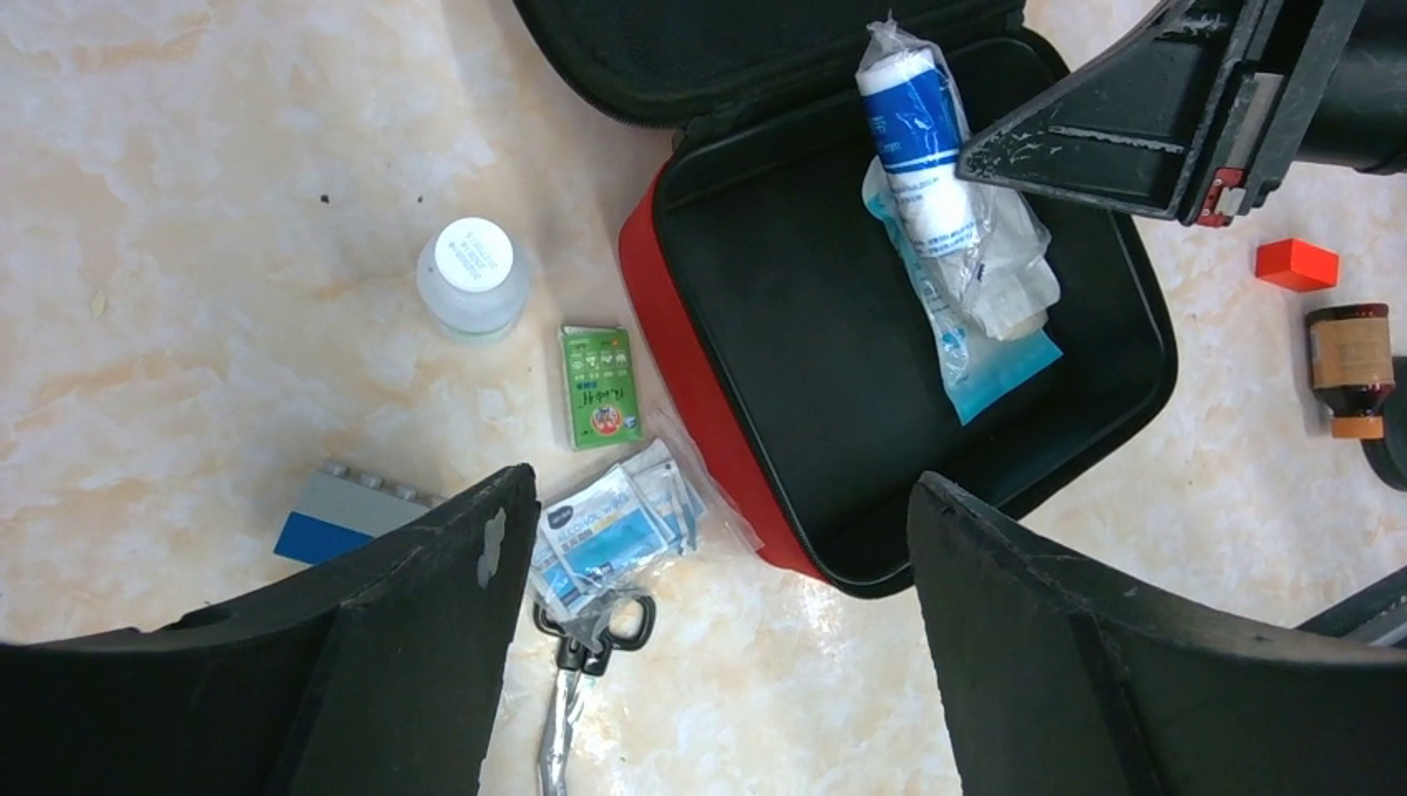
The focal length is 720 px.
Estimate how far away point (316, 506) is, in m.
0.308
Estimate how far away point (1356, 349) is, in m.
0.526
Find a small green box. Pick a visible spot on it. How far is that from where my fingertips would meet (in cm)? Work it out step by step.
Where the fingertips would meet: pixel (715, 491), depth ≈ 14.9 cm
Small green box: pixel (603, 405), depth ≈ 36.2 cm
Forward = object depth − fingertip depth = 36.2 − 14.9 = 21.3 cm
Right of the fingertips ≈ -5.6 cm
Down from the fingertips ≈ -1.6 cm
Total distance = √(forward² + right² + down²) = √(21.3² + (-5.6)² + (-1.6)²) = 22.1 cm
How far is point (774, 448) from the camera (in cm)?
39.9
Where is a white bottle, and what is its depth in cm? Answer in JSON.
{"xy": [472, 281], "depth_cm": 26.8}
